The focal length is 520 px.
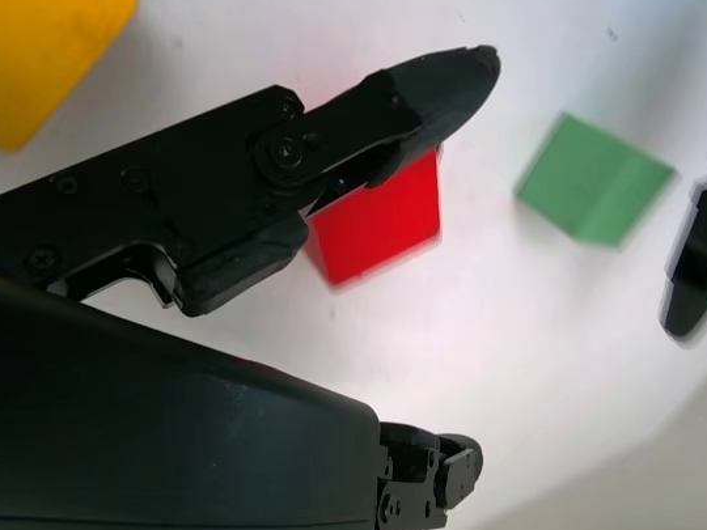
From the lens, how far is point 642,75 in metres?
0.281

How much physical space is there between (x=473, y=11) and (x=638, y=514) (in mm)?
1281

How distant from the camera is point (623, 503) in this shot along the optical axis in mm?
1151

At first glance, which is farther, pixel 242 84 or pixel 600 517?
pixel 600 517

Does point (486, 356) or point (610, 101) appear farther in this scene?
point (486, 356)

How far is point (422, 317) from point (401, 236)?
5.62 inches

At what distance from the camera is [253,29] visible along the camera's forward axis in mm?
170

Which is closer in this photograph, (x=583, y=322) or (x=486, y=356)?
(x=486, y=356)

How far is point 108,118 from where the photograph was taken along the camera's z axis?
16.4 centimetres

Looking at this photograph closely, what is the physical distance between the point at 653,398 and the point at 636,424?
0.075 meters

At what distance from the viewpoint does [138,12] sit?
0.151 m

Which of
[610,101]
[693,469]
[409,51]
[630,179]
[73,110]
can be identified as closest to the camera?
[73,110]

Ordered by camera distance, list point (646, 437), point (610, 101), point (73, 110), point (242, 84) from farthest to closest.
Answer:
point (646, 437) → point (610, 101) → point (242, 84) → point (73, 110)

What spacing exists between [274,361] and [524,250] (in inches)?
6.81

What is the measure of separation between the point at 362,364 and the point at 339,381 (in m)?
0.018

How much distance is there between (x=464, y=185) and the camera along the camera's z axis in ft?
0.874

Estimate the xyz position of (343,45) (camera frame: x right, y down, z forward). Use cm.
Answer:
(-0.4, -8.0, 18.9)

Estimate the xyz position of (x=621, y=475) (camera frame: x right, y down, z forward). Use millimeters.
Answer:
(632, 499, 1210)

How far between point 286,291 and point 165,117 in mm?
104

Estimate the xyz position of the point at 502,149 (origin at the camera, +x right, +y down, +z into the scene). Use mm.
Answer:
(75, -58, 264)

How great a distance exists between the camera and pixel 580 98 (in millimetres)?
269

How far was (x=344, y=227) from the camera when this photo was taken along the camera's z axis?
0.568ft

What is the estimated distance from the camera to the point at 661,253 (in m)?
0.441
